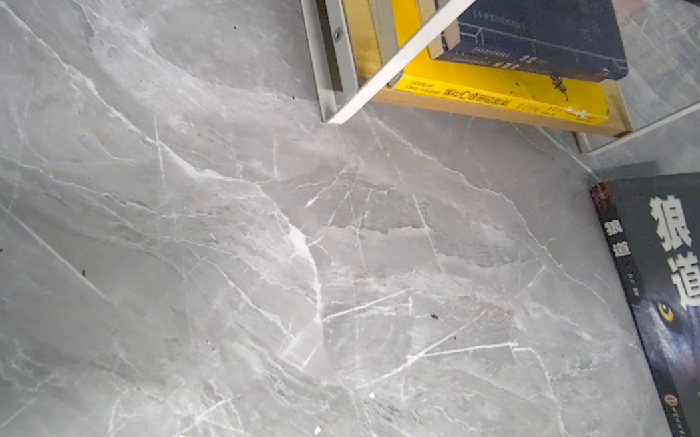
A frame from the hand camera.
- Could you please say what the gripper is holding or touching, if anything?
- No gripper is visible in the photo, and nothing can be seen being held.
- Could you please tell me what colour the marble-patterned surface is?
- The marble-patterned surface is grey with white veins.
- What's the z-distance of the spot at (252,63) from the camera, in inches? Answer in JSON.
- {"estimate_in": 10.7}
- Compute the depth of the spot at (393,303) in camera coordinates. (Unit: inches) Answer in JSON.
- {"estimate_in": 11.0}
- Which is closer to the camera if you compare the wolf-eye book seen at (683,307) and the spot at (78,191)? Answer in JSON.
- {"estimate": "spot at (78,191)"}
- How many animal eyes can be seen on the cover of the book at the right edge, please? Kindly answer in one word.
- One
